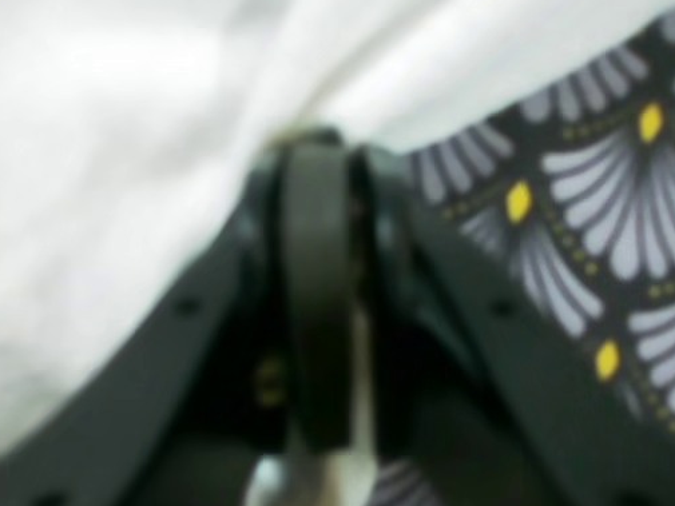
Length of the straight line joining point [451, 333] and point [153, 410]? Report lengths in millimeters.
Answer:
Roughly 33 mm in a straight line.
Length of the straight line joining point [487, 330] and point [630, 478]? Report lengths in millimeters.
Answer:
Roughly 23 mm in a straight line.
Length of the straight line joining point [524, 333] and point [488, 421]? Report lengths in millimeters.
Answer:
Roughly 12 mm in a straight line.
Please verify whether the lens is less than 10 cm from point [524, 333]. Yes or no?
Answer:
Yes.
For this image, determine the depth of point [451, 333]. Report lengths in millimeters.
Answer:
81 mm or so.
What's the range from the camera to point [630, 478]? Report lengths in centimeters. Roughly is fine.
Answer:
About 6 cm.
